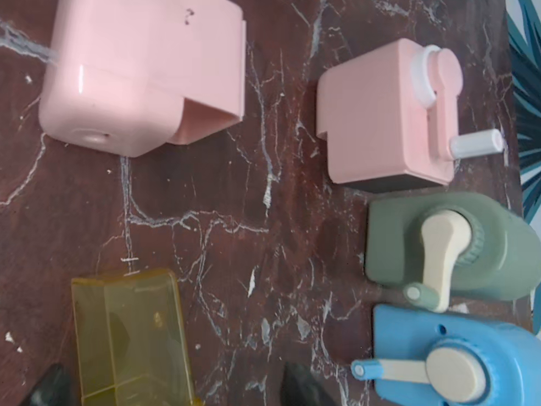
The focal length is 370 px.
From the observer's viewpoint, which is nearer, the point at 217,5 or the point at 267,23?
the point at 217,5

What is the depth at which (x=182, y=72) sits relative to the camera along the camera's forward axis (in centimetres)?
13.7

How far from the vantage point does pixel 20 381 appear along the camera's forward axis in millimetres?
136

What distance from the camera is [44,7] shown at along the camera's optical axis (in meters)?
0.149

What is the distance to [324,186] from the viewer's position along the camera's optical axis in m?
0.282

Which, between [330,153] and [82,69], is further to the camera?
[330,153]

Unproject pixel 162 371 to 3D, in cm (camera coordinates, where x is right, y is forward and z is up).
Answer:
(-4.0, 13.4, -5.7)

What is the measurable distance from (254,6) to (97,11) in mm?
153

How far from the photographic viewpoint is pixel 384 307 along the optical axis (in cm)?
29.5

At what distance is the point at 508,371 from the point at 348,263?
0.095 m

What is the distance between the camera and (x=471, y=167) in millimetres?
448

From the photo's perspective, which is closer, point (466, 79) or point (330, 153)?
point (330, 153)

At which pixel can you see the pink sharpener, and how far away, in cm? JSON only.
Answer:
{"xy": [141, 59], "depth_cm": 12.5}

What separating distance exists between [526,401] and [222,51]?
9.15 inches

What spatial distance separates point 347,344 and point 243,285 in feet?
0.326

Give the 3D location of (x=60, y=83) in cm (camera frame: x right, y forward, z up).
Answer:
(-7.1, 11.1, 3.8)

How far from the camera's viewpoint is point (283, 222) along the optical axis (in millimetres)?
249

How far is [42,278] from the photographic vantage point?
0.472 feet
